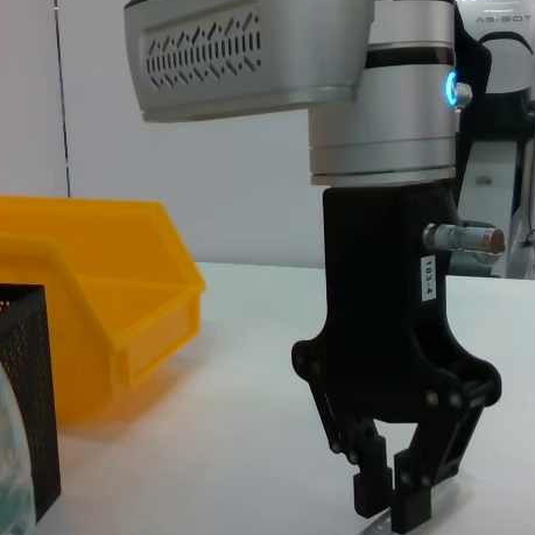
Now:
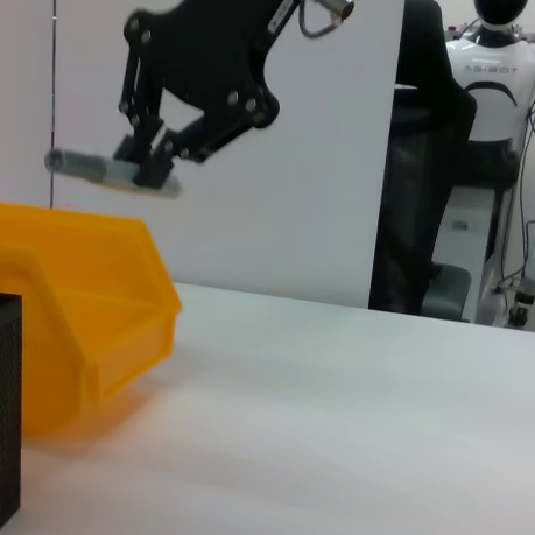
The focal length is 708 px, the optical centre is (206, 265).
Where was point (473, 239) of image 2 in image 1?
[498, 193]
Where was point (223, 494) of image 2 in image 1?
[259, 467]
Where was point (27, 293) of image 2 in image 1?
[50, 282]
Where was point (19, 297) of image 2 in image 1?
[41, 287]
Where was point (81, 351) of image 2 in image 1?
[107, 336]
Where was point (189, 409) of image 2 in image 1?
[220, 386]
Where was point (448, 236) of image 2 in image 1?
[472, 192]
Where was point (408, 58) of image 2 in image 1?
hidden
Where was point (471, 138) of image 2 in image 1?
[488, 91]
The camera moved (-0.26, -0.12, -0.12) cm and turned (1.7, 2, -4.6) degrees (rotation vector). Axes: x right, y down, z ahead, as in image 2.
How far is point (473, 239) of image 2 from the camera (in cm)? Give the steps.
Same point in image 1: (498, 193)
Lens distortion: small
Without the rotation = (498, 193) rotated by (-1.7, -2, 4.6) degrees = (473, 237)
Shift in y = 237 - 239 = -2 px, too small to triangulate
Estimated depth ~ 230.5 cm
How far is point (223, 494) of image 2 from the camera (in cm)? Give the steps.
Same point in image 1: (259, 467)
Lens distortion: small
Without the rotation = (259, 467) rotated by (-1.7, -2, 4.6) degrees = (217, 492)
Shift in x = 217 - 223 = -6 px, too small to triangulate
Estimated depth ~ 38.0 cm
